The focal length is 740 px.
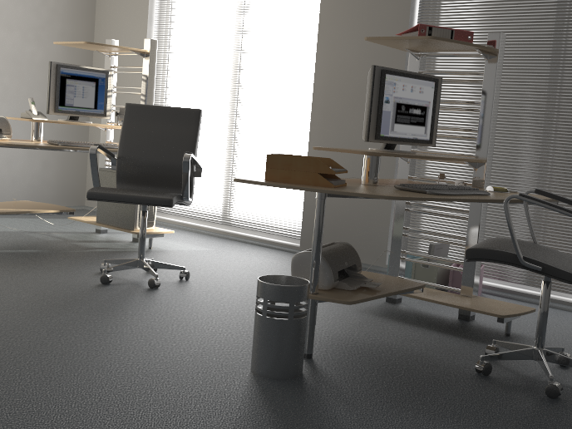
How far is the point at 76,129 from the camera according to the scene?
24.3 feet

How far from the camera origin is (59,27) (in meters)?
7.09

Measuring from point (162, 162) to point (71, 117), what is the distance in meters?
1.38

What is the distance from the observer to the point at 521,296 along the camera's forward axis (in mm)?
4700

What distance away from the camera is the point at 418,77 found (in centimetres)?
377

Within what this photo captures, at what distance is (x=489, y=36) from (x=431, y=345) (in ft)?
5.46

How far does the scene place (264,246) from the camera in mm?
6039

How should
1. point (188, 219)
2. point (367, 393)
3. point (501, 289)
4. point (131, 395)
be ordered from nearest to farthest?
point (131, 395)
point (367, 393)
point (501, 289)
point (188, 219)

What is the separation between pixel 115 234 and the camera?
6.10m

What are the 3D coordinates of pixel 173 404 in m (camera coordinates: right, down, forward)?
(-0.38, 0.64, 2.51)

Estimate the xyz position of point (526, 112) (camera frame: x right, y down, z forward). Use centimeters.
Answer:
(155, -66, 472)

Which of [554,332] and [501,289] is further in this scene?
[501,289]

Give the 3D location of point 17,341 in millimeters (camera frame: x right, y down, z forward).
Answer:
(-1105, 523, 3073)

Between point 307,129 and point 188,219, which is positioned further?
point 188,219

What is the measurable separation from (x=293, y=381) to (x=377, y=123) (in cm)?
142

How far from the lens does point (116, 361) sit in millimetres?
2916

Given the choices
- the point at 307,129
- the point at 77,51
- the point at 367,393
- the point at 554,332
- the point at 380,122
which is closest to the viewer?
the point at 367,393

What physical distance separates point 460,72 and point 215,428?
253cm

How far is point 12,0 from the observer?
263 inches

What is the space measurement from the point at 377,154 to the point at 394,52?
2041mm

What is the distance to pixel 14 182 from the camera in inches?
274

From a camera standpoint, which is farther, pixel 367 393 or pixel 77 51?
pixel 77 51

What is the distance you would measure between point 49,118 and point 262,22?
7.76 ft
